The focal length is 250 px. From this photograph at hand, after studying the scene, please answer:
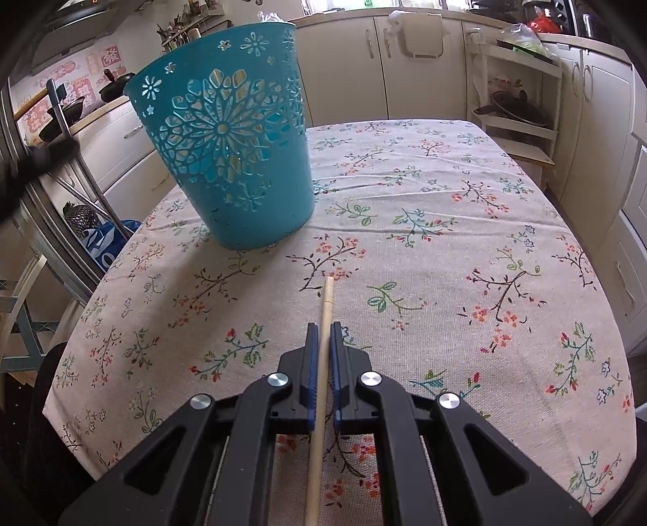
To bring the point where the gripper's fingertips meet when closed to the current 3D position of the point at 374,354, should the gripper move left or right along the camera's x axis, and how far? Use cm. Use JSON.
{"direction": "right", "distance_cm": 2.3}

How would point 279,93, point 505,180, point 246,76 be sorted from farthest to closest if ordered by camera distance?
point 505,180 → point 279,93 → point 246,76

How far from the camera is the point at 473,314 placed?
0.389ft

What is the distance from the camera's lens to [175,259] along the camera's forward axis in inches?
8.18

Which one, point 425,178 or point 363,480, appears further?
point 425,178

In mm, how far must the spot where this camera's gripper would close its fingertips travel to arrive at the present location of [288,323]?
26

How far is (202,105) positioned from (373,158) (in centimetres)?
20.6

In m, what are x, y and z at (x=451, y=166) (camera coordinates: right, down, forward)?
(0.135, -0.112, 0.226)

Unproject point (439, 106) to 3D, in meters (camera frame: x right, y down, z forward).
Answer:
(0.504, -0.727, 0.835)

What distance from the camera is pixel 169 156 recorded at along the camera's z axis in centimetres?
12.8

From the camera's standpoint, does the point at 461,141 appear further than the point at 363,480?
Yes

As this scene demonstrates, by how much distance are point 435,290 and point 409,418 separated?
0.308 feet

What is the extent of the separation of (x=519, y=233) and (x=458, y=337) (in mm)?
109

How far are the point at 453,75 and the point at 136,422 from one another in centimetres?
127.8

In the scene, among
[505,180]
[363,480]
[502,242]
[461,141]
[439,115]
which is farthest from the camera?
[439,115]

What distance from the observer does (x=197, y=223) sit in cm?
24.2

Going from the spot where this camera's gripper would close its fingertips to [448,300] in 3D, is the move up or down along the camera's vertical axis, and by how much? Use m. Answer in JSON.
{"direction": "up", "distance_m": 0.020}

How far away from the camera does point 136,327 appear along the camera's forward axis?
0.158 m

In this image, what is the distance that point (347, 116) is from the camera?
101.0cm

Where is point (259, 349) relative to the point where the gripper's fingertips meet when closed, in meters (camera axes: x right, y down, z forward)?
(-0.038, 0.008, 0.004)

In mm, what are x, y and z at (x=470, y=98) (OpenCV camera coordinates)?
(626, -744, 742)

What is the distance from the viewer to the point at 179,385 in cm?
12.1

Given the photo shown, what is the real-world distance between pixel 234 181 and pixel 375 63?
41.89 inches

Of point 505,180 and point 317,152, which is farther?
point 317,152

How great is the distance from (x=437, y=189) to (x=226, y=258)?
19.4 centimetres

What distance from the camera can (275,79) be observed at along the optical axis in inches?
4.49

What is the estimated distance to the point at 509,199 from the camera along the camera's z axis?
17.5 cm
